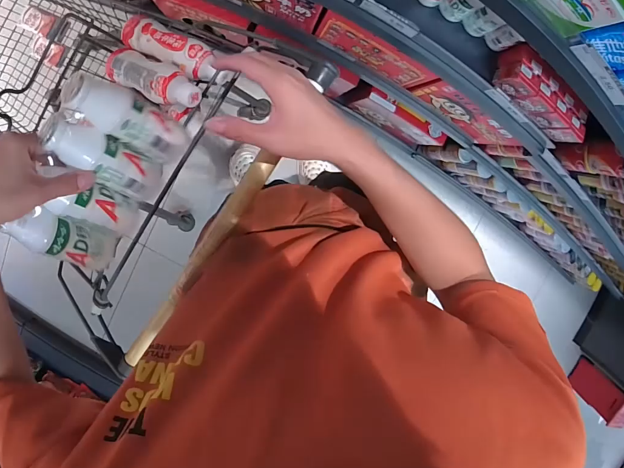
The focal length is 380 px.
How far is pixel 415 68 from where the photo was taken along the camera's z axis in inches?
28.06

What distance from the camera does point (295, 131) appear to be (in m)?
0.323

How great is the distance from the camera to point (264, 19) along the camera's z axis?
31.90 inches

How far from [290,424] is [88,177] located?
0.279 m

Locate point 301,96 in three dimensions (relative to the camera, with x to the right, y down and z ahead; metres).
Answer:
(-0.006, -0.120, 0.316)

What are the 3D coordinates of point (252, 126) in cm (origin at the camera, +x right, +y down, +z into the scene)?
(-5.1, -9.5, 32.0)

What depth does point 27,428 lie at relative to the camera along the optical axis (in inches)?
8.51

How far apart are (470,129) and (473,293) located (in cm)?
63.7

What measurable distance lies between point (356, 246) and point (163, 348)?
0.236 metres

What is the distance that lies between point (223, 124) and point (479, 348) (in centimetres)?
28.5

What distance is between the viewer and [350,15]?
0.600m

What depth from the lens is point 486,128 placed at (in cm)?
81.8

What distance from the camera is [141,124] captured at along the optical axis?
0.323 meters

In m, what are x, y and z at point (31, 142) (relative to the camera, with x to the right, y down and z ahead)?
(-0.244, -0.081, 0.257)

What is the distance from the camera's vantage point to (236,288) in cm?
36.5

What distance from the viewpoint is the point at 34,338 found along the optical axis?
1.271 metres
